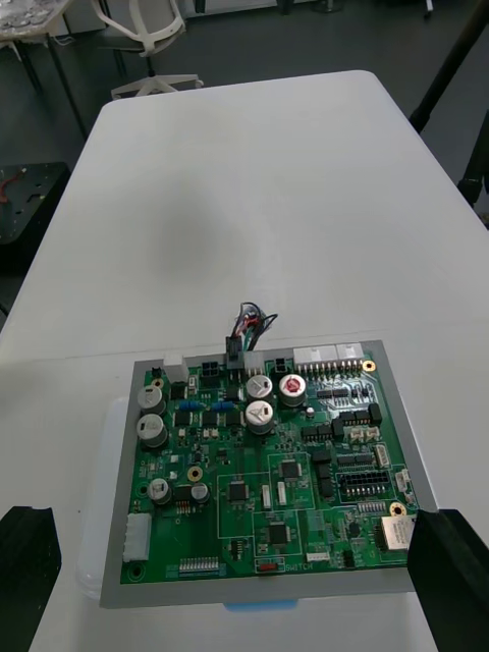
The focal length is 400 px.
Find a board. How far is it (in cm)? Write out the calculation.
Position in the image: (306, 512)
Edges: (133, 477), (402, 457)
Apparent size = √((402 − 133)² + (477 − 457)²) = 270 px
Real size ≈ 17.1 cm
Distance from the camera = focal length × real size / apparent size = 400 × 17.1 / 270 = 25.3 cm
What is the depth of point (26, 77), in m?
3.737
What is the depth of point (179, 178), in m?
0.789
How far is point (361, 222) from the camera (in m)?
0.640
